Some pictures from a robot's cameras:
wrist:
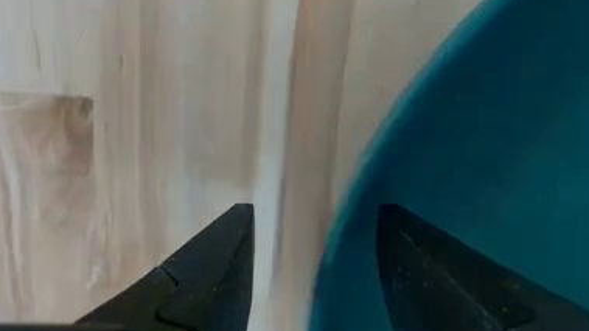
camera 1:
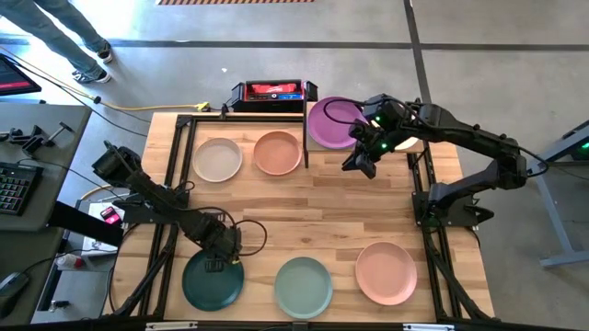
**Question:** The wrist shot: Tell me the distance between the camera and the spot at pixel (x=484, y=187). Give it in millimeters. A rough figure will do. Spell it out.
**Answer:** one hundred twenty-five millimetres

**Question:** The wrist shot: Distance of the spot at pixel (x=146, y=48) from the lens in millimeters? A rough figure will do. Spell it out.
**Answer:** one hundred eleven millimetres

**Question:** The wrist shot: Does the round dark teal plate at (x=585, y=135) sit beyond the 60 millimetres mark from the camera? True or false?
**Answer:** true

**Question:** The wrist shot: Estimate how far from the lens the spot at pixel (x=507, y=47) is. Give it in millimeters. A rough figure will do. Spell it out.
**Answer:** one hundred thirteen millimetres

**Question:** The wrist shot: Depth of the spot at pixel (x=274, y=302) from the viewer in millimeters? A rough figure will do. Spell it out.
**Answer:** one hundred forty-one millimetres

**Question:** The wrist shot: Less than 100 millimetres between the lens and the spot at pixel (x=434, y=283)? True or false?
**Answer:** true

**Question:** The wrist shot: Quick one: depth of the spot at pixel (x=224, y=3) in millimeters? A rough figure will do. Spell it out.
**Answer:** one hundred nine millimetres

